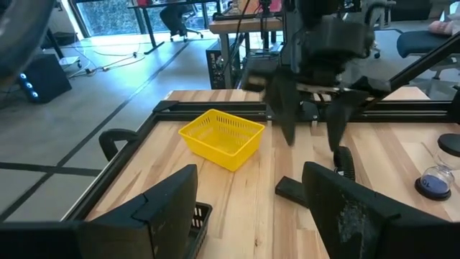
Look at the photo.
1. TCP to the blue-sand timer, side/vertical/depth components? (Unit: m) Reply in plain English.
0.310 m to the right, 0.147 m down and 0.220 m forward to get there.
